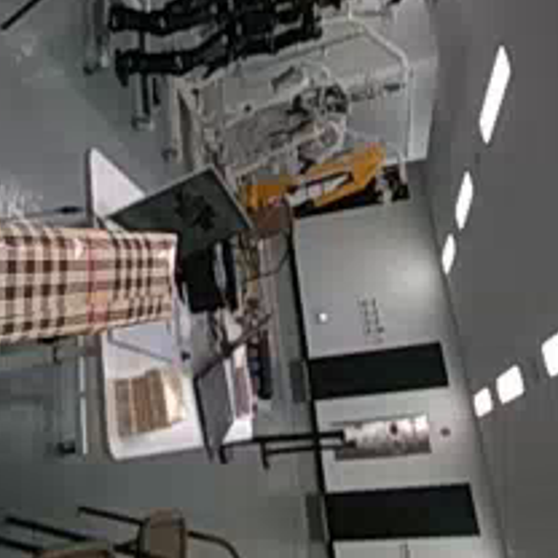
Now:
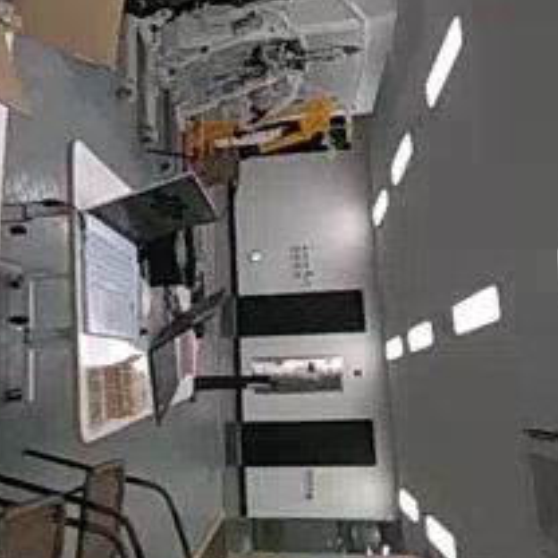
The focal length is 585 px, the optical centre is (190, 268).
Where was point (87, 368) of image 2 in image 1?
[113, 379]
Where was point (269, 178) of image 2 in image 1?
[328, 233]
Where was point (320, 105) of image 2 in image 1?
[371, 152]
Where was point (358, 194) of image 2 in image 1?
[423, 244]
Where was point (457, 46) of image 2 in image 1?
[505, 76]
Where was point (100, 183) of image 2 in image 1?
[119, 191]
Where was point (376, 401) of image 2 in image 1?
[471, 461]
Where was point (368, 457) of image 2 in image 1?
[470, 526]
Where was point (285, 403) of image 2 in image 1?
[371, 470]
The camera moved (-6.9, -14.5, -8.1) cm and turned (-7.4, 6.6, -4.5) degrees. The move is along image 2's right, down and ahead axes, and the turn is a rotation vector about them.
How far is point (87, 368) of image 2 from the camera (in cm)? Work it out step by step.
Match in image 1: (113, 379)
Lens distortion: small
Corrected for the turn = (113, 379) rotated by (7.4, -6.6, 4.5) degrees = (39, 295)
Shift in y = 295 - 368 = -73 px
Pixels from centre = 295 - 268 = 27 px
Depth = (focal length * move down - pixels from centre * move ahead) / shift = (585 * (-14.5) - 27 * (-8.1)) / (-73) = (-8482.5 - (-218.7)) / (-73) = -8263.8 / (-73) = 113.2 cm
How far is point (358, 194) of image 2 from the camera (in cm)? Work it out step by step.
Match in image 1: (423, 244)
Lens distortion: small
Corrected for the turn = (423, 244) rotated by (7.4, -6.6, 4.5) degrees = (354, 185)
Shift in y = 185 - 194 = -9 px, too small to triangulate
Estimated depth ≈ 920.5 cm
